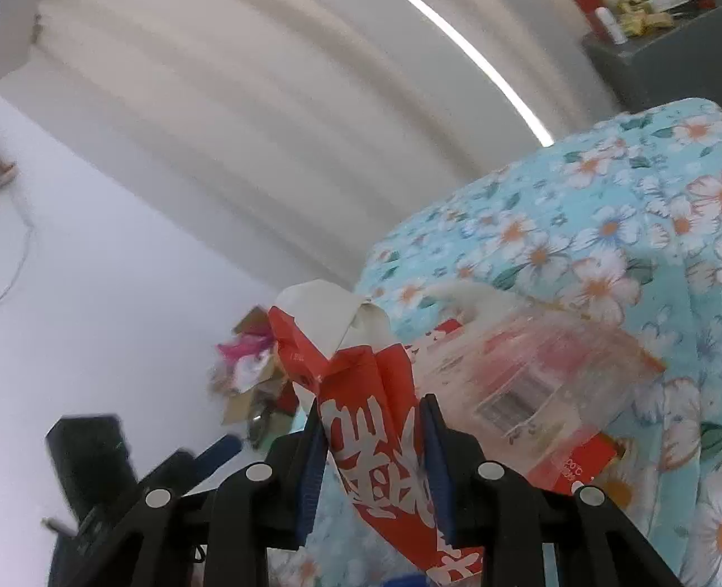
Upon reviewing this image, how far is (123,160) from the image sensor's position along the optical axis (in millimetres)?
1119

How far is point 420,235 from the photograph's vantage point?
0.54 meters

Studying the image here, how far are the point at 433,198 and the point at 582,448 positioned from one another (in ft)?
3.97

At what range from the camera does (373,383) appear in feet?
0.38

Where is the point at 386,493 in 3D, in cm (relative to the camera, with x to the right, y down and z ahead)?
(0.9, 7.2, 11.0)

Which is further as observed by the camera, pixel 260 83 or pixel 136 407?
pixel 136 407

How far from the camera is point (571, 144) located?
0.35 m

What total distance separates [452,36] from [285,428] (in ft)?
4.97

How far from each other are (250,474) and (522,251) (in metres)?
0.33

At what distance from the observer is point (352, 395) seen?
0.11 m

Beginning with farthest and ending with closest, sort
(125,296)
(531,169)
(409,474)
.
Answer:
(125,296), (531,169), (409,474)

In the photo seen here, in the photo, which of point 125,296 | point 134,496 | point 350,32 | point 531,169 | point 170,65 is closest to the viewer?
point 134,496

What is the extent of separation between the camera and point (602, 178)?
27.7cm

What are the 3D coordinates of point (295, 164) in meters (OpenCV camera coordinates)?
(-0.255, -0.503, 1.265)

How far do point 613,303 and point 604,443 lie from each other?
0.356 ft

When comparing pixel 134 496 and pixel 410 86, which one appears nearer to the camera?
pixel 134 496

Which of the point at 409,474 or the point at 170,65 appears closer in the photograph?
the point at 409,474

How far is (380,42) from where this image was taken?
33.24 inches

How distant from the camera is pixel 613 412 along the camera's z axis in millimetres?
160

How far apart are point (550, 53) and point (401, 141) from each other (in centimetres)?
60.0

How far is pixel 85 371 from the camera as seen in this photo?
1.16m

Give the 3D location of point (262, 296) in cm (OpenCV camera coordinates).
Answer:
(-41.1, 0.9, 140.5)

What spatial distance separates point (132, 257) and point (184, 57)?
884 mm
